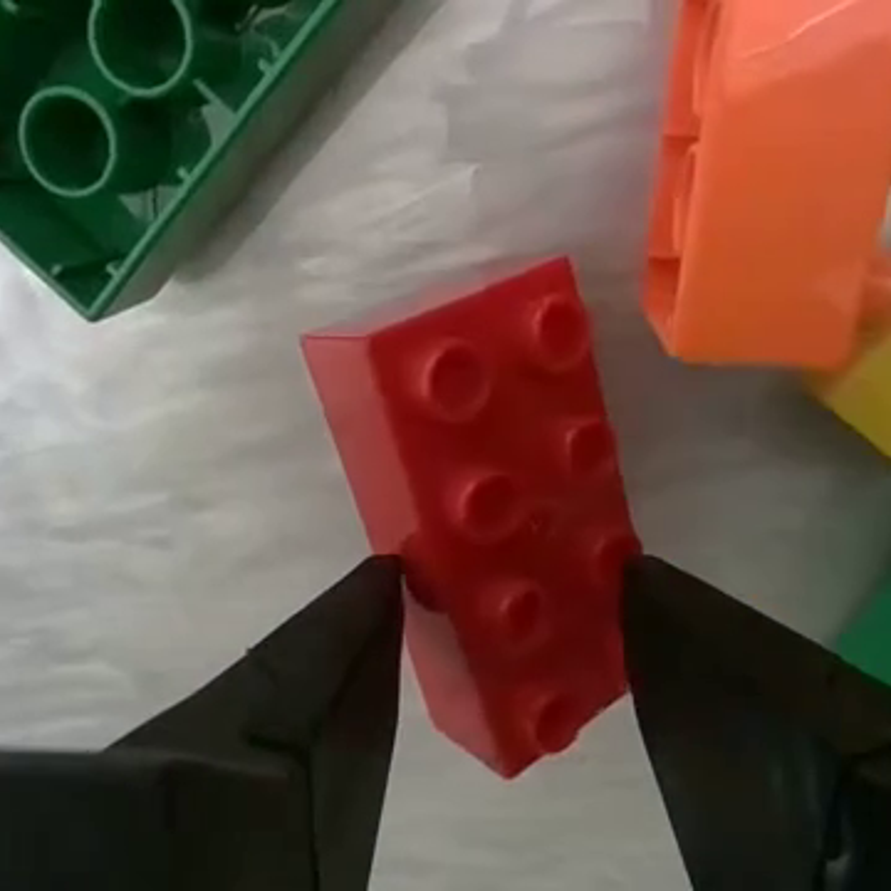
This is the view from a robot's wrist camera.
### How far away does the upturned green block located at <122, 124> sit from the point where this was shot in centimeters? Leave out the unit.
10

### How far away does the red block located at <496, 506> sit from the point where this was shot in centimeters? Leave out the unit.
10

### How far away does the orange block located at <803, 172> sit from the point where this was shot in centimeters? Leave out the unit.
8

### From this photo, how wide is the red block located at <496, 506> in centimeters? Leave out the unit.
3

